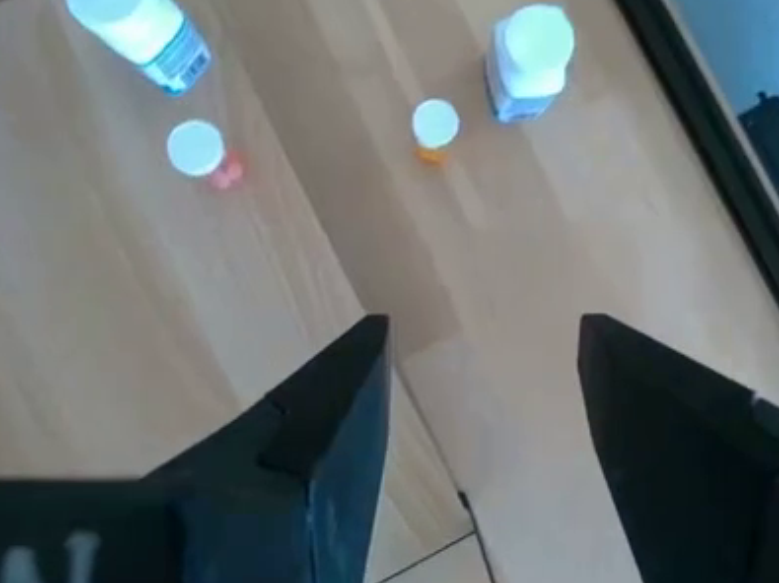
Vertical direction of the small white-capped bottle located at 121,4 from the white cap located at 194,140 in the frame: up
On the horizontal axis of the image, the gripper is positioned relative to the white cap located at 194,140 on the right.
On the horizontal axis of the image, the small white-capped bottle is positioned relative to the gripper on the left.
